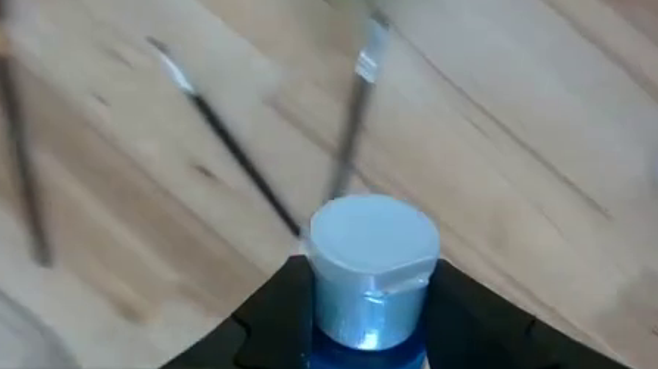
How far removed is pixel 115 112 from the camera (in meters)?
0.28

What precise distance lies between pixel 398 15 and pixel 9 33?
0.23m

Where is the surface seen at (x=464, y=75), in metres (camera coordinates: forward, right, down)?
(0.256, 0.072, -0.058)

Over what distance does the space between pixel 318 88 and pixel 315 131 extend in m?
0.02

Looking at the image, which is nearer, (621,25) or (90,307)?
(621,25)

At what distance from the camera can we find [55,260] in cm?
28.8

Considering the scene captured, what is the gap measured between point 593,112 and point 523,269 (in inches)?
3.55

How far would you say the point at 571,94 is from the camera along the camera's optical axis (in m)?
0.25

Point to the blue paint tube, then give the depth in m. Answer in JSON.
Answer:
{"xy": [358, 319], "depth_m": 0.093}

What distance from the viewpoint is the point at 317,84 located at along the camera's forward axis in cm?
26.5

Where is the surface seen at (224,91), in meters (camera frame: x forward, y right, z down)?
(0.271, -0.059, -0.052)

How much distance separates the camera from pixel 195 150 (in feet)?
0.90

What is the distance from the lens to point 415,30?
0.26 meters

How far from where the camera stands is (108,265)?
28.4 cm

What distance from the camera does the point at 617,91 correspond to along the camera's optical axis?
249 millimetres

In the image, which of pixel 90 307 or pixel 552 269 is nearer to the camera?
pixel 552 269
